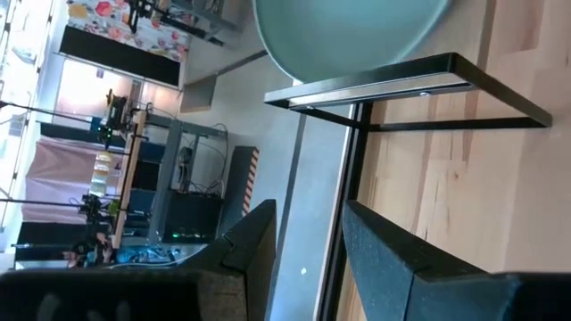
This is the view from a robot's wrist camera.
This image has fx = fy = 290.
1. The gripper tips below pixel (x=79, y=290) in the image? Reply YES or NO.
NO
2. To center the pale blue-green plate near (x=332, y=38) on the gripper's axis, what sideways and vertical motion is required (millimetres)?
34 mm right; 74 mm up
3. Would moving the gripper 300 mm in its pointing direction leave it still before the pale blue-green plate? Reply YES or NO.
NO
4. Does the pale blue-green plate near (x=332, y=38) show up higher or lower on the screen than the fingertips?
higher
